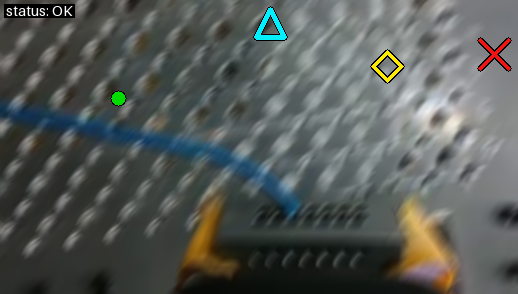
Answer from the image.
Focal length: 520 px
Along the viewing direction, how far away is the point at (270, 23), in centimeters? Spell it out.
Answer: Twenty-five centimetres.
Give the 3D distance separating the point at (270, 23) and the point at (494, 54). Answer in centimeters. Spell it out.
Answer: Eleven centimetres.
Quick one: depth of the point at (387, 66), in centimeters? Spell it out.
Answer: Twenty-five centimetres.
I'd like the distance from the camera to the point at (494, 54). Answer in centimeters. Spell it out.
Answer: Twenty-five centimetres.
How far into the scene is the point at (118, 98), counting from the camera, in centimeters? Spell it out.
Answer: Twenty-six centimetres.
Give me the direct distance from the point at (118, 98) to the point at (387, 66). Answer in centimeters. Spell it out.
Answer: Thirteen centimetres.
